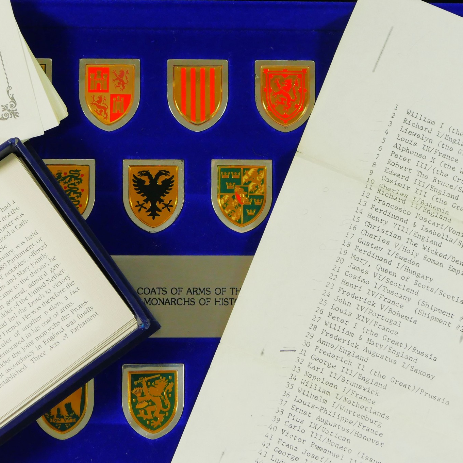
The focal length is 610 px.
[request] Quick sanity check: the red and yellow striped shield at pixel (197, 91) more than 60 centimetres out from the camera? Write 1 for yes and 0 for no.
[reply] 0
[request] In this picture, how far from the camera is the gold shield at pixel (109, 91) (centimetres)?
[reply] 32.0 centimetres.
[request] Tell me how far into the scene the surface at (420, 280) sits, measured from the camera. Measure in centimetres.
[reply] 30.9 centimetres.
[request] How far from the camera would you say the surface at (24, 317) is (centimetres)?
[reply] 28.2 centimetres.
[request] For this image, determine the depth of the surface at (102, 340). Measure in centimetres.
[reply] 28.0 centimetres.
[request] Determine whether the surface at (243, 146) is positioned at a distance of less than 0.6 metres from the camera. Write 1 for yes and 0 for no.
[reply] 1
